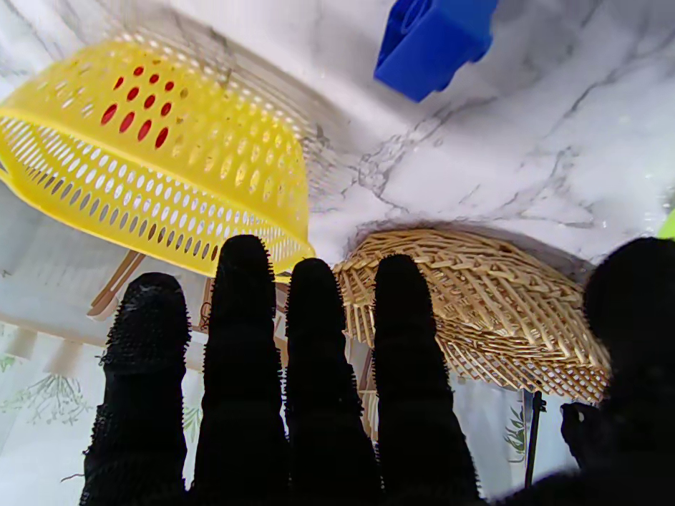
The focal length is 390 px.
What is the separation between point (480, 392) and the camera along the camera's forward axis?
4.085 ft

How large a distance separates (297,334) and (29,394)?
600 mm

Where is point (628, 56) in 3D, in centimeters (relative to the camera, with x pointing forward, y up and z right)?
(13.8, 6.8, 10.1)

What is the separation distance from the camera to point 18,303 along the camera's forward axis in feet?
1.743

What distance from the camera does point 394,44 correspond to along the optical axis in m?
0.131

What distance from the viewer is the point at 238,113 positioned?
0.196 metres

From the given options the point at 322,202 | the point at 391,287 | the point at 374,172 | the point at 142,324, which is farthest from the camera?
the point at 322,202

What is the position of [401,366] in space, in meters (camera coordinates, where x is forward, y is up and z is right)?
(0.105, -0.030, 0.017)

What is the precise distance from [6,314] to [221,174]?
0.552m

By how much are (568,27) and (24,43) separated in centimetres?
26.1

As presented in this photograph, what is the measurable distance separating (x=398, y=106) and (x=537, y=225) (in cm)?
13.3

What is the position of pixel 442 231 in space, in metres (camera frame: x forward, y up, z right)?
(0.289, 0.016, 0.077)

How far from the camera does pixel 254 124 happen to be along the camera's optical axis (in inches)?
7.88

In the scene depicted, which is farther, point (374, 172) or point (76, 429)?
point (76, 429)

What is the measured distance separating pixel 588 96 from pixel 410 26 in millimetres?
88

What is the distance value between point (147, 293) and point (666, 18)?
0.174 m

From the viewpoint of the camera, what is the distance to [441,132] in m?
0.197

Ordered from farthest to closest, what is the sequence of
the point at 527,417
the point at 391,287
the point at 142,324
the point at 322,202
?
the point at 527,417 → the point at 322,202 → the point at 391,287 → the point at 142,324

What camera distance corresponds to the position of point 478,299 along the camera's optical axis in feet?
0.829

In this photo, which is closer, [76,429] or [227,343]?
[227,343]

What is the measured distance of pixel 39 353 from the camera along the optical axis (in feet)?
1.745

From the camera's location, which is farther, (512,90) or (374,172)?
(374,172)

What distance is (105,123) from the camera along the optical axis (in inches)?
5.75
